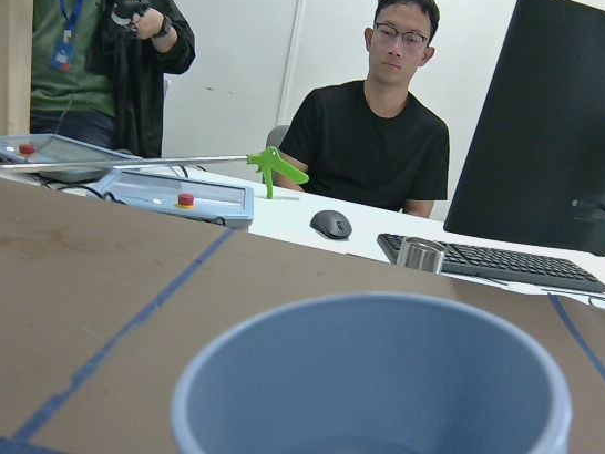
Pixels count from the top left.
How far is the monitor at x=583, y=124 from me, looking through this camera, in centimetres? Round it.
~66 centimetres
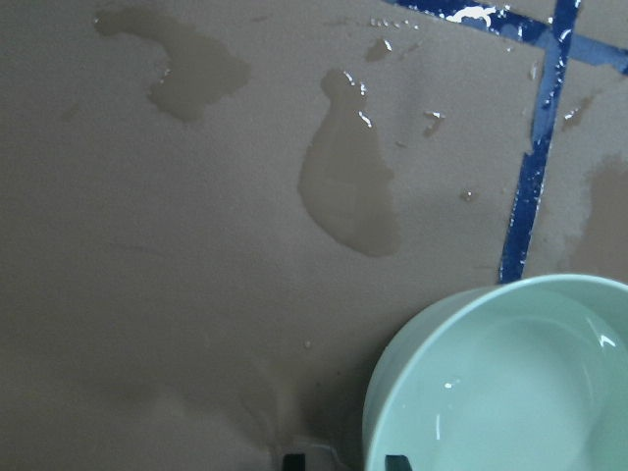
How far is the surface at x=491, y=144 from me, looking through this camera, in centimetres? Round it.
~17 centimetres
